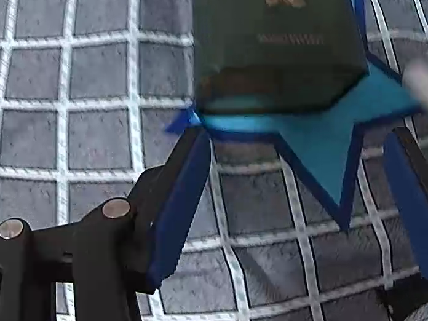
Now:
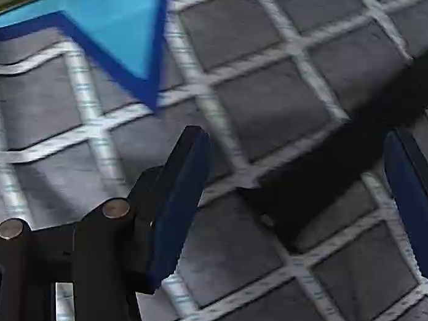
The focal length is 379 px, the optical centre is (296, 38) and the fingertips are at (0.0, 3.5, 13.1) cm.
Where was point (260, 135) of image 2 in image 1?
[404, 255]
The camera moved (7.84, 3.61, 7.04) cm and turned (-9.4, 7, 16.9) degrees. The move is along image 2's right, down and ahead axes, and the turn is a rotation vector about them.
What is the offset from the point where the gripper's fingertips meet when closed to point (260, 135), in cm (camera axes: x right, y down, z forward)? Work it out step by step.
Same point in image 1: (404, 255)
Lens distortion: too large to triangulate
Estimated depth ≈ 13.6 cm
Right of the camera = (x − centre x) × depth ÷ focal length = (260 − 296) × 13.6 ÷ 379 = -1.3 cm
Down from the camera = (y − centre y) × depth ÷ focal length = (135 − 38) × 13.6 ÷ 379 = 3.5 cm
From the fingertips = (right, down, depth) − fingertips = (-1.3, 3.5, 13.6) − (0.0, 3.5, 13.1) = (-1.3, 0.0, 0.5) cm
Between the fingers? maybe
